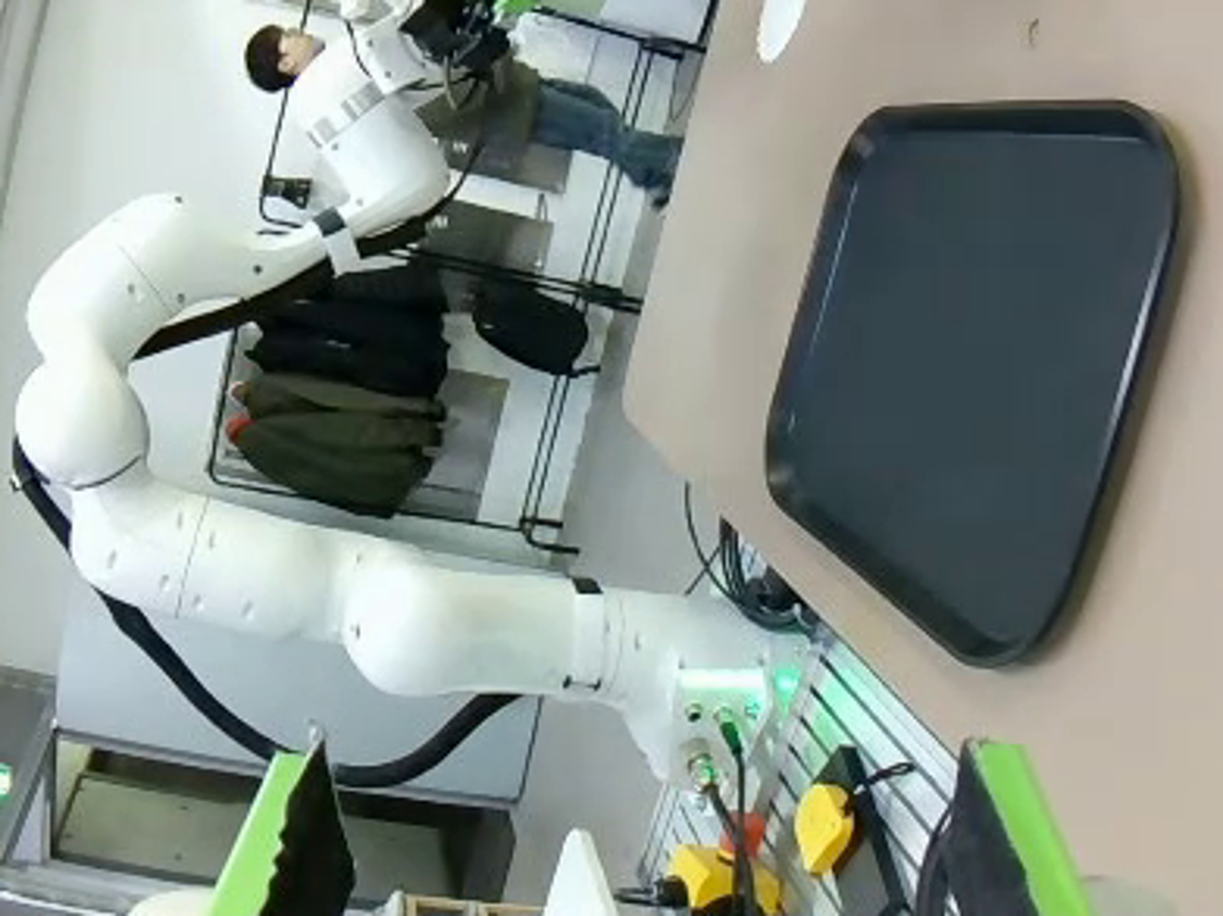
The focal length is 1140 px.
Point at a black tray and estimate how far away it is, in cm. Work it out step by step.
Pixel: (999, 239)
Edges: (899, 605), (1034, 104)
Apparent size = √((1034 − 899)² + (605 − 104)²) = 519 px
Real size ≈ 26.5 cm
Depth = focal length × real size ÷ apparent size = 1140 × 26.5 ÷ 519 = 58.2 cm
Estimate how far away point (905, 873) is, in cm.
76.9
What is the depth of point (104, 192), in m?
4.02
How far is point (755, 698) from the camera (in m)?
0.99
